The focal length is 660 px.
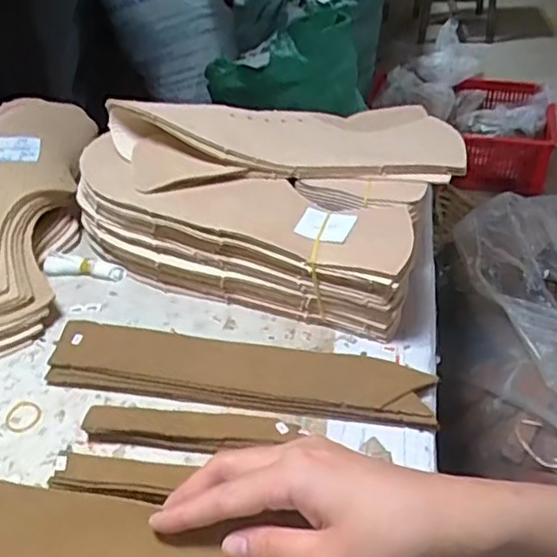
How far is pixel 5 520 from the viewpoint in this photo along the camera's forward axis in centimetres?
34.0

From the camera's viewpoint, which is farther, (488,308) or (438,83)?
(438,83)

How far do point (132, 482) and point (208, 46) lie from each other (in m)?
1.853

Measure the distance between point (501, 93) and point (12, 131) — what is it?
203.9 cm

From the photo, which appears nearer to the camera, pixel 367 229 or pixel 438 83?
pixel 367 229

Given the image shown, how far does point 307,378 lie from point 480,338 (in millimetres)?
334

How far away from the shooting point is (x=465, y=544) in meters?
0.278

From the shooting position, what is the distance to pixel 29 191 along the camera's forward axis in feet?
1.625

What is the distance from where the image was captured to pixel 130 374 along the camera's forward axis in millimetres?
415

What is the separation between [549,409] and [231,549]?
1.216 ft

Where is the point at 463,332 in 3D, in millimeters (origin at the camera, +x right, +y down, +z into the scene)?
(195, 57, 686)

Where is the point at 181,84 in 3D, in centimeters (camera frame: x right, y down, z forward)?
(-30.4, -60.8, 207.4)

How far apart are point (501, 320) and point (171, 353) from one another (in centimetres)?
37.0

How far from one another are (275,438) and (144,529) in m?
0.088

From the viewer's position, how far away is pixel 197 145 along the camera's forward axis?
0.465 meters

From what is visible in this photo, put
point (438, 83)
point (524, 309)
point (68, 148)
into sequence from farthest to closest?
point (438, 83)
point (524, 309)
point (68, 148)

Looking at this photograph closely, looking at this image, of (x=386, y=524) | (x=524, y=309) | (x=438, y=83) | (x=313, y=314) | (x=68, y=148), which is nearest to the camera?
(x=386, y=524)

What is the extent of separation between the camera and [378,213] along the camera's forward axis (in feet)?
1.430

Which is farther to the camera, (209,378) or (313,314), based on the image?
(313,314)

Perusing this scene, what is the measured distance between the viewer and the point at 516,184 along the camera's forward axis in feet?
6.930

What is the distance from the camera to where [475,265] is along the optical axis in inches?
26.60

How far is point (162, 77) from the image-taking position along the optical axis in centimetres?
220.8

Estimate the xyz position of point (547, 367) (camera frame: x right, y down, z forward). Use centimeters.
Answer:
(24.0, 7.9, 57.8)
